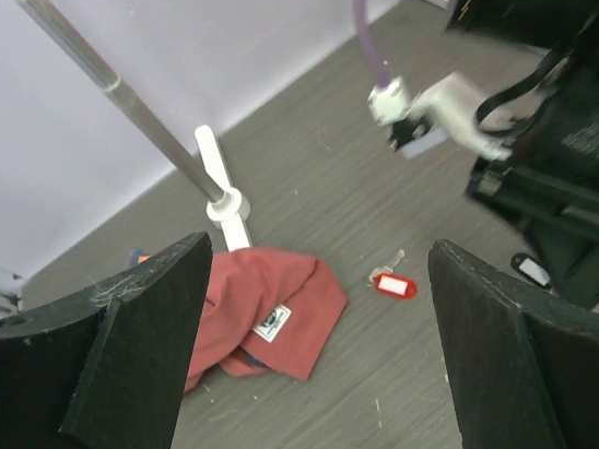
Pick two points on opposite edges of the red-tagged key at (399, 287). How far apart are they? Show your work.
Physical size ≈ 4.9 cm
Edges: (374, 280), (417, 292)
Size in the image = √((417 - 374)² + (292 - 280)²) = 45 px
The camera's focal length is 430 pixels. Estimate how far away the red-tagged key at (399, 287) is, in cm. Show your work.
Distance = focal length · physical size / size in the image = 430 · 4.9 / 45 = 46.8 cm
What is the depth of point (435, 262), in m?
0.142
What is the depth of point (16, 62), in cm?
54.5
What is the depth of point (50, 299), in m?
0.677
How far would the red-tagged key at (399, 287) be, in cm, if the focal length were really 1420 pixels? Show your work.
Distance = focal length · physical size / size in the image = 1420 · 4.9 / 45 = 154.6 cm
